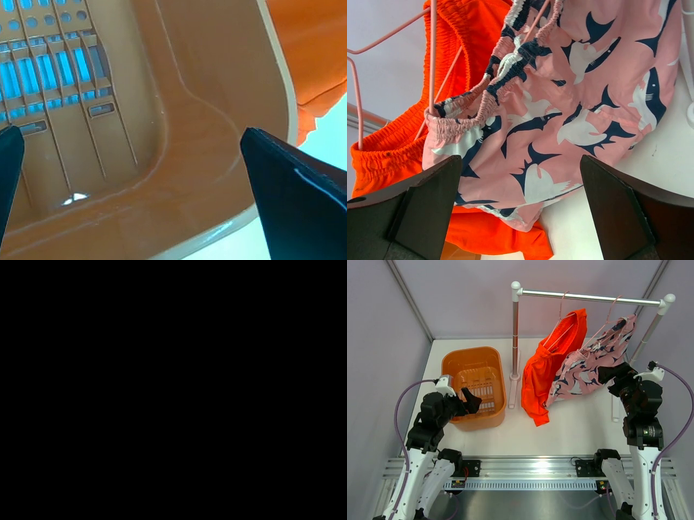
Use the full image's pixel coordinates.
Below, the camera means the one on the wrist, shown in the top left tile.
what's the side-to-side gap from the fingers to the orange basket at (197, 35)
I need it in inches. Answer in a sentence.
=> The lateral move that lines the hand up with the orange basket at (197, 35) is 1.9 inches right.
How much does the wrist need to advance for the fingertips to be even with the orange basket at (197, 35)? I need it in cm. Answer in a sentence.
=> Counting only the direction the gripper points, the orange basket at (197, 35) is ahead of the jaw tips by 14.8 centimeters.
